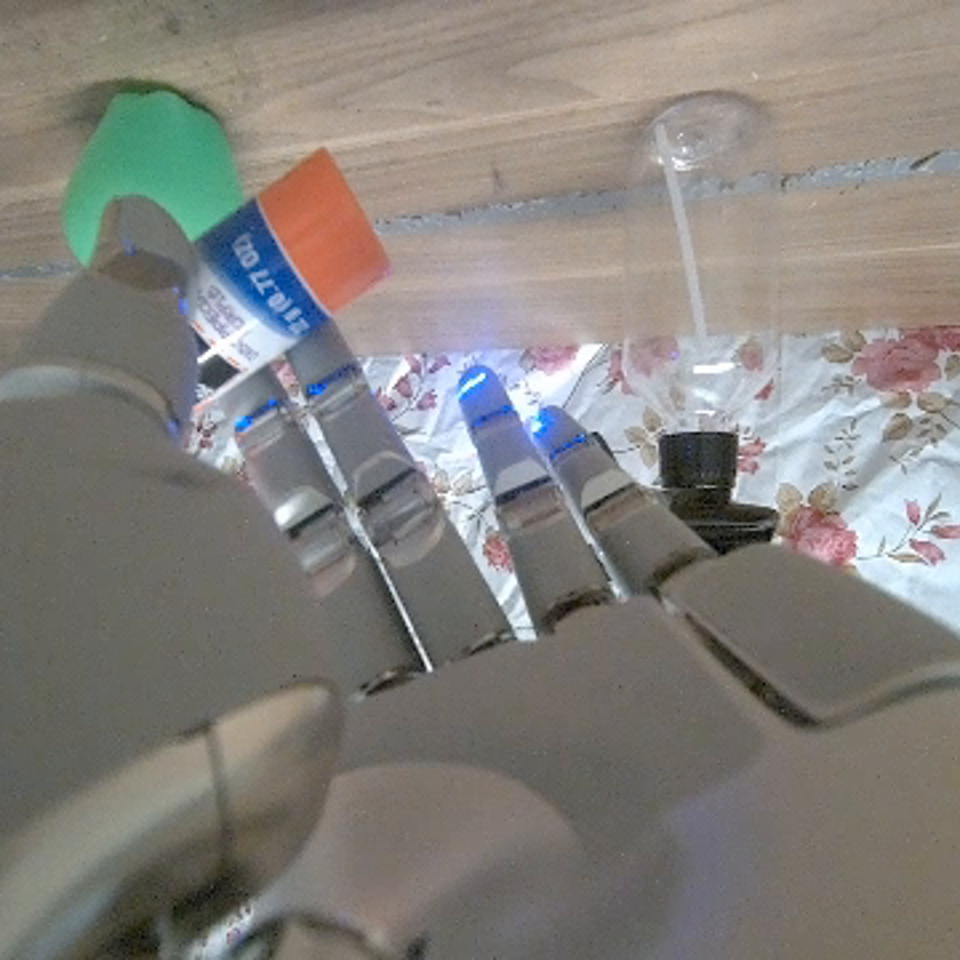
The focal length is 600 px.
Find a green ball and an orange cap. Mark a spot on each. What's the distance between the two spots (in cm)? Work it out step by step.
Green ball: at (158, 156), depth ≈ 22.6 cm
Orange cap: at (308, 204), depth ≈ 12.0 cm
Offset in the image plane ≈ 10.7 cm
Depth offset = 22.6 - 12.0 = 10.6 cm
Straight-line distance = sqrt(offset in the image plane^2 + depth offset^2) = sqrt(10.7^2 + 10.6^2) = 15.1 cm
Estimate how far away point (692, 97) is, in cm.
23.4
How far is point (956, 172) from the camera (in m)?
0.28
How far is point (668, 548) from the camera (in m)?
0.11
